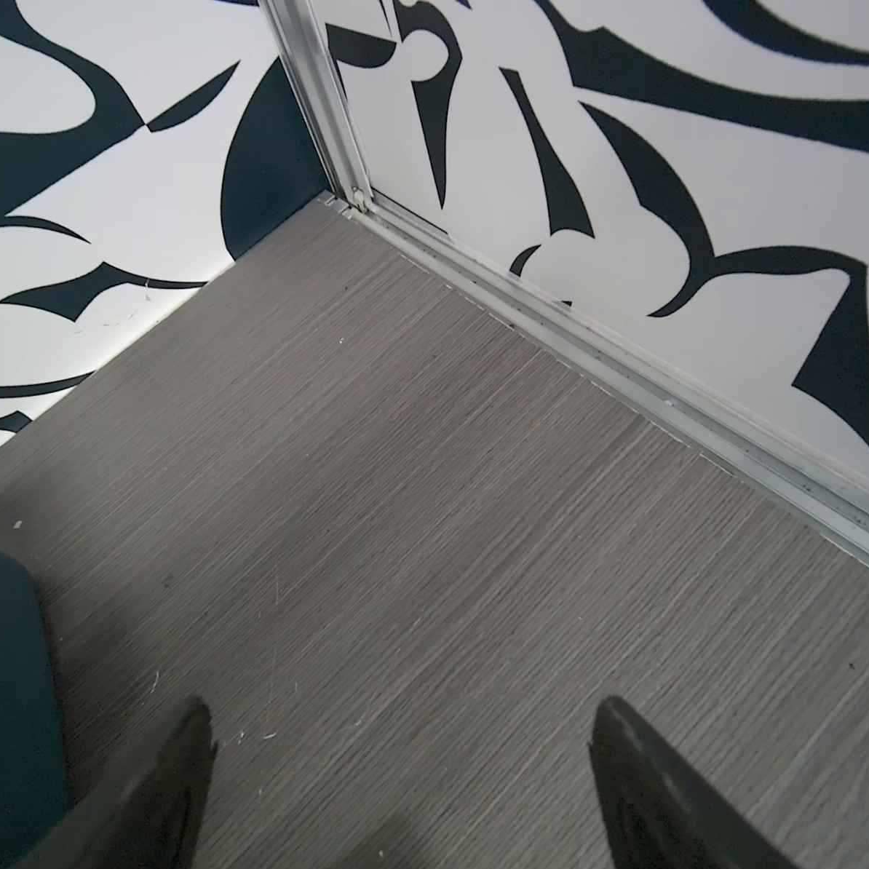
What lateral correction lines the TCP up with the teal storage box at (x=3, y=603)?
left: 260mm
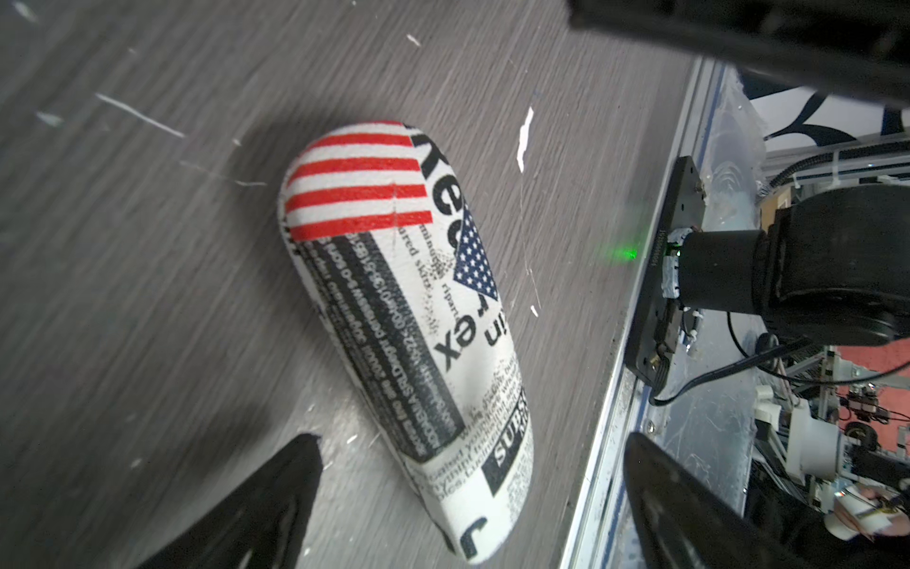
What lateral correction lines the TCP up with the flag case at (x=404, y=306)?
left: 16mm
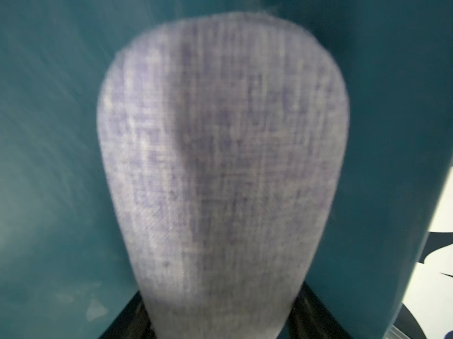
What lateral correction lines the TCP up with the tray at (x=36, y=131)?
left: 52mm
